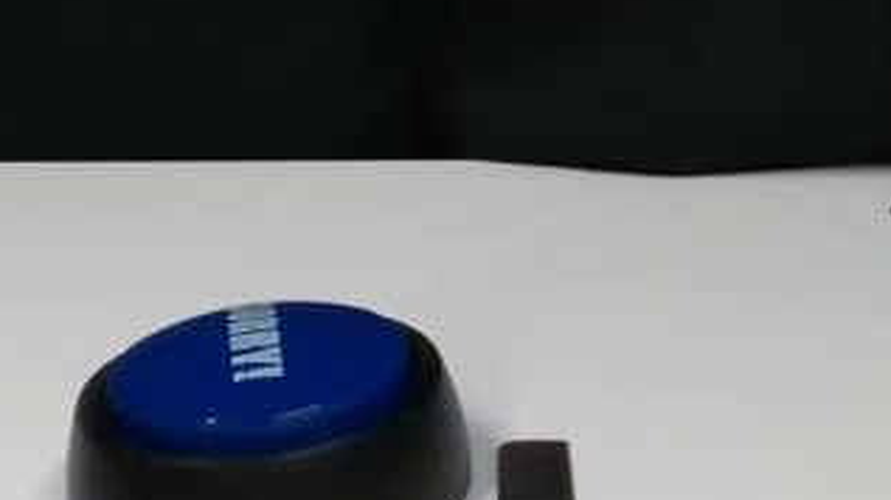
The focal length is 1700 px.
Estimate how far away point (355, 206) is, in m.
0.56
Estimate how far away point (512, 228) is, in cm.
53.1
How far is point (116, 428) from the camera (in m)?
0.35
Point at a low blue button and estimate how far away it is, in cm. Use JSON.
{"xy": [276, 377], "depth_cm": 34.5}
